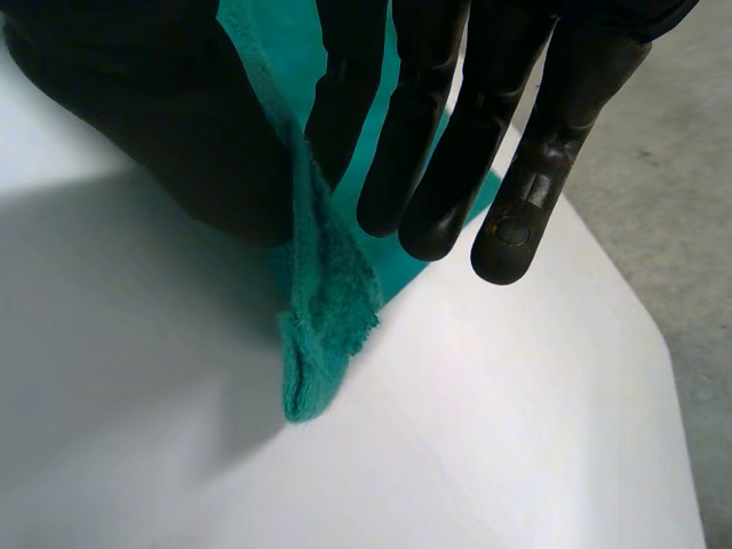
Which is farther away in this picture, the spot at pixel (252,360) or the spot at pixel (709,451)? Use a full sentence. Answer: For the spot at pixel (252,360) versus the spot at pixel (709,451), the deeper object is the spot at pixel (709,451).
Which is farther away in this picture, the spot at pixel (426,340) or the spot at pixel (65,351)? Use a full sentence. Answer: For the spot at pixel (426,340) versus the spot at pixel (65,351), the deeper object is the spot at pixel (426,340).
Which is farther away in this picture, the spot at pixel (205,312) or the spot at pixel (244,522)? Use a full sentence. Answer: For the spot at pixel (205,312) versus the spot at pixel (244,522), the deeper object is the spot at pixel (205,312).
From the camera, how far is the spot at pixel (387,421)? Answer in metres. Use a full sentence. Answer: From where the picture was taken, the spot at pixel (387,421) is about 0.175 m away.
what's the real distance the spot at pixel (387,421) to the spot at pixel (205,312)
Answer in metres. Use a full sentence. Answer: The distance separating the spot at pixel (387,421) and the spot at pixel (205,312) is roughly 0.081 m.
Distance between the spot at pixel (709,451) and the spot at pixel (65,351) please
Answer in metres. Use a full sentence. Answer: The 3D distance between the spot at pixel (709,451) and the spot at pixel (65,351) comes to 0.853 m.
